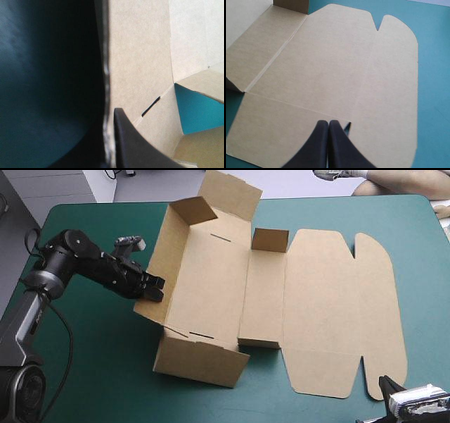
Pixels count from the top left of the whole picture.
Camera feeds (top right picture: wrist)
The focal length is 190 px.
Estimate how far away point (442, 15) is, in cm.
58.3
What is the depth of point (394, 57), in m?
0.420
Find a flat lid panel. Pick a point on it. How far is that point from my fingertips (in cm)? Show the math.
Where the fingertips would meet: pixel (328, 133), depth ≈ 12.2 cm
Flat lid panel: pixel (330, 58), depth ≈ 40.2 cm
Forward = object depth - fingertip depth = 40.2 - 12.2 = 28.0 cm
Right of the fingertips ≈ 0.9 cm
Down from the fingertips ≈ -8.6 cm
Total distance = sqrt(forward^2 + right^2 + down^2) = sqrt(28.0^2 + 0.9^2 + (-8.6)^2) = 29.3 cm
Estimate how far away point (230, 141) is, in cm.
25.7
